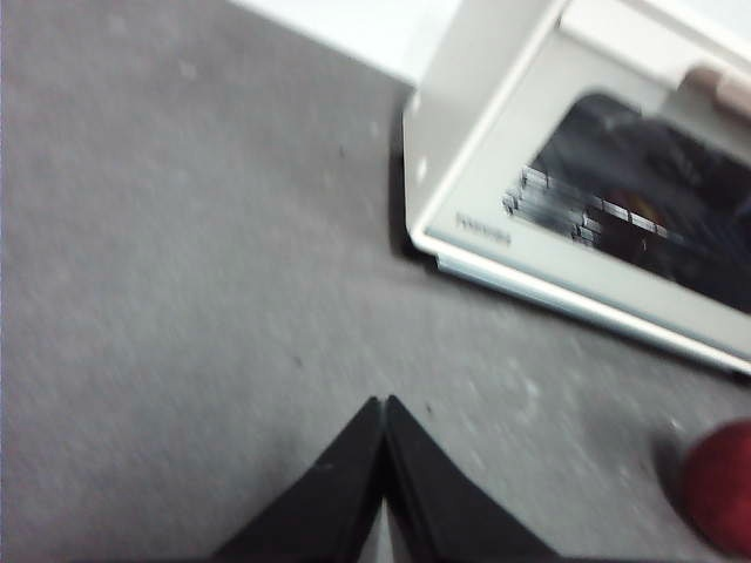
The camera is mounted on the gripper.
The left/right displacement of the apple @ (x=722, y=486) relative to the tool tip is 18.3 centimeters to the right.
The remaining forward travel before the fingers are even with the apple @ (x=722, y=486) is 12.9 centimeters.
